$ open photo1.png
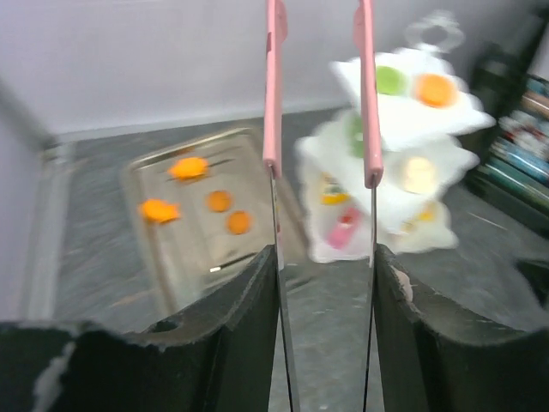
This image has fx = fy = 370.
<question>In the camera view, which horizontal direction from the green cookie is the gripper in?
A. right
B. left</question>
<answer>B</answer>
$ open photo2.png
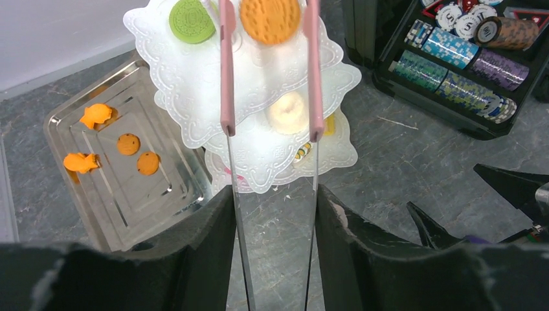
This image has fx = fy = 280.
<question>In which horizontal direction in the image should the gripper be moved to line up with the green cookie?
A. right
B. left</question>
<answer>B</answer>
